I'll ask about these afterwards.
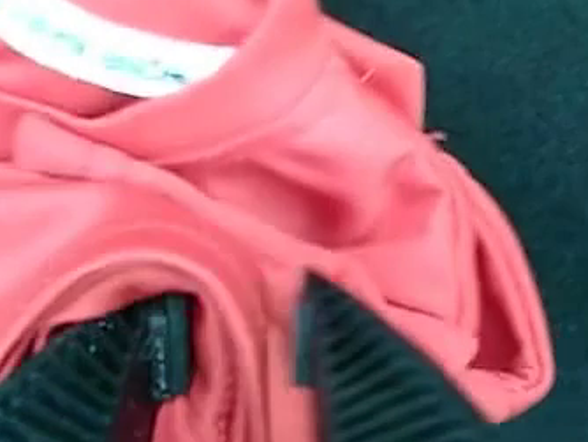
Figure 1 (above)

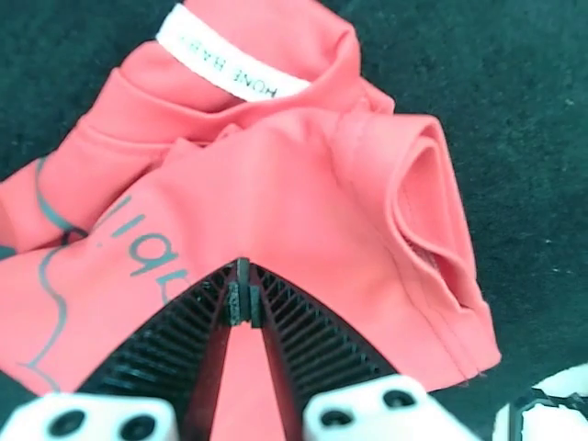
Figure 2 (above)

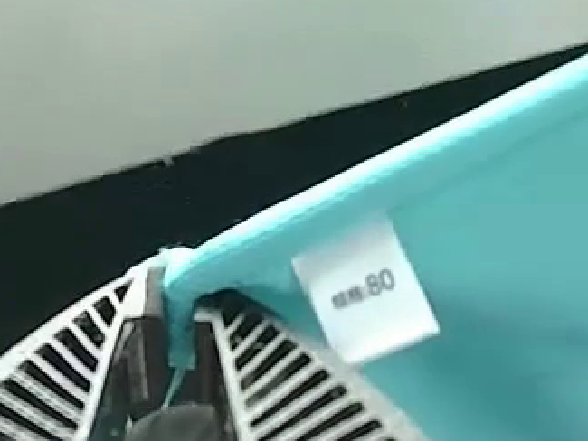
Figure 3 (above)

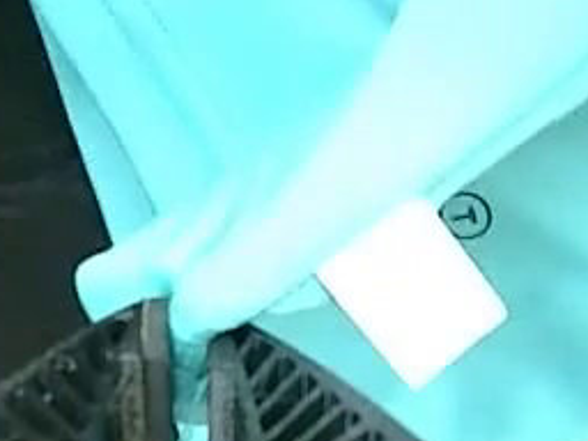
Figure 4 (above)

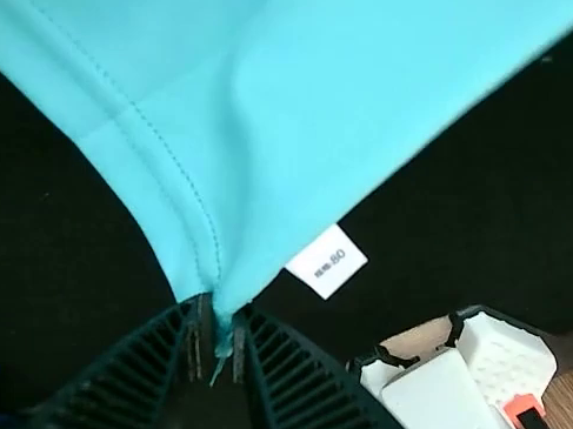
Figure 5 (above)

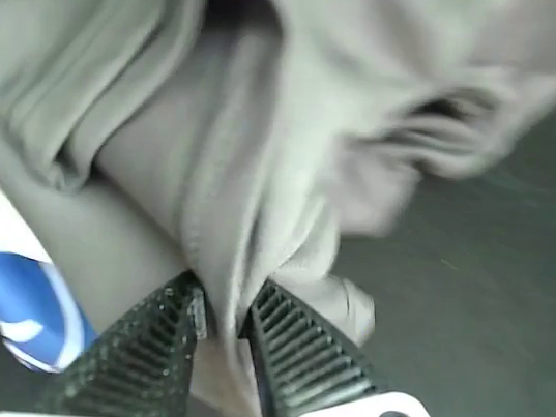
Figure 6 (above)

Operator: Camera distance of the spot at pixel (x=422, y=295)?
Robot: 232 millimeters
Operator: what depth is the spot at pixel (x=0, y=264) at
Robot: 218 millimeters
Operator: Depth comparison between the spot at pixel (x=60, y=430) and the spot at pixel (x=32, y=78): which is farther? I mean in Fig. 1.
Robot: the spot at pixel (x=32, y=78)
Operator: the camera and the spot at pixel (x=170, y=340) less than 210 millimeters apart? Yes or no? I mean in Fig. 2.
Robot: yes
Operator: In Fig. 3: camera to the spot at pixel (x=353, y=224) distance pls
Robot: 129 millimeters
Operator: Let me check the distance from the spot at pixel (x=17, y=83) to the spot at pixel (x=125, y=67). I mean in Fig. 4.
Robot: 39 millimeters
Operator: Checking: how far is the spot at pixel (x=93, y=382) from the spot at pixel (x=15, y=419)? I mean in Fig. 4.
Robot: 11 millimeters
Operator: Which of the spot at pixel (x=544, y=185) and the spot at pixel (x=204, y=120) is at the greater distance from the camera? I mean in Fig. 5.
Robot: the spot at pixel (x=544, y=185)
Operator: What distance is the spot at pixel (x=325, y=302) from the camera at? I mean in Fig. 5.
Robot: 233 millimeters
